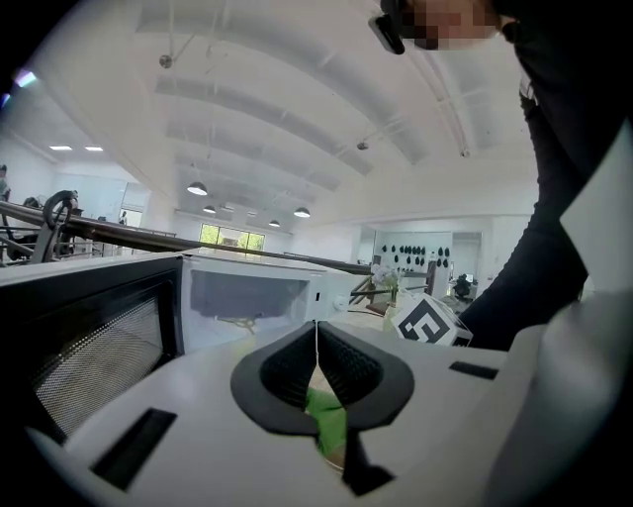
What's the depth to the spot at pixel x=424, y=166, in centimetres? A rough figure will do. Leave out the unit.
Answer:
269
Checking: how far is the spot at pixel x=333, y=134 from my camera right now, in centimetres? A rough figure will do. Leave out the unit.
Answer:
273
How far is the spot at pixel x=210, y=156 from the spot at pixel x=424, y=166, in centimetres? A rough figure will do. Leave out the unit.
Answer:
540
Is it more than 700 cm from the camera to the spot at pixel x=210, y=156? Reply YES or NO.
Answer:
NO
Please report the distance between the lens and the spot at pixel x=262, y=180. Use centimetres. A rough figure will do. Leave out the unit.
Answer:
446
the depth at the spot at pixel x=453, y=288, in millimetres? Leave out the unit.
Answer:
3394
